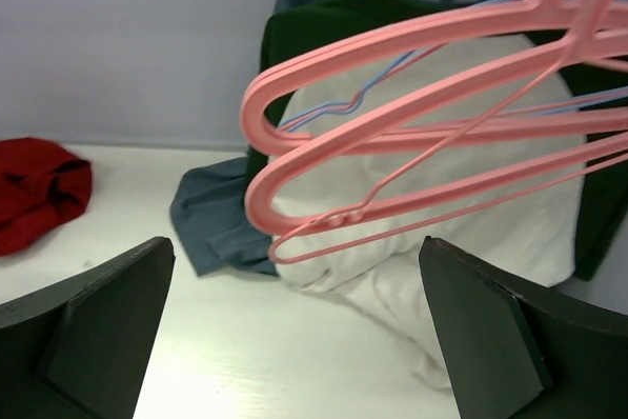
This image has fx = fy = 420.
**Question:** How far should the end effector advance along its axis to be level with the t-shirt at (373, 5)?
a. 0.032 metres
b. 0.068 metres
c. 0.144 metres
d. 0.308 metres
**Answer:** d

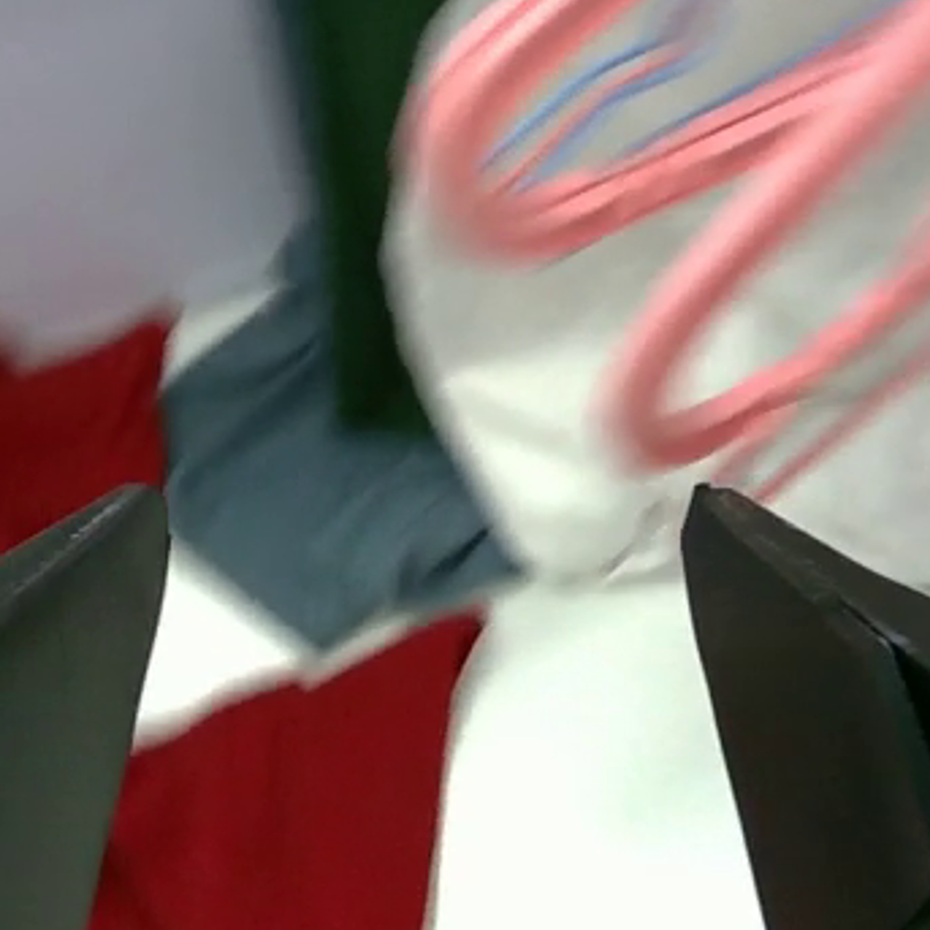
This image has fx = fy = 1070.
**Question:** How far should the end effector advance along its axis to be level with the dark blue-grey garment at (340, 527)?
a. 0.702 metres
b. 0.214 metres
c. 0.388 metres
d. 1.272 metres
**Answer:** b

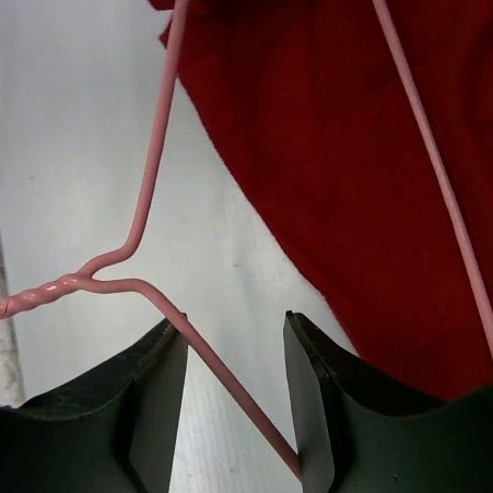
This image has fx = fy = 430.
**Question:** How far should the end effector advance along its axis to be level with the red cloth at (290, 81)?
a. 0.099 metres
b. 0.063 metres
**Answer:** a

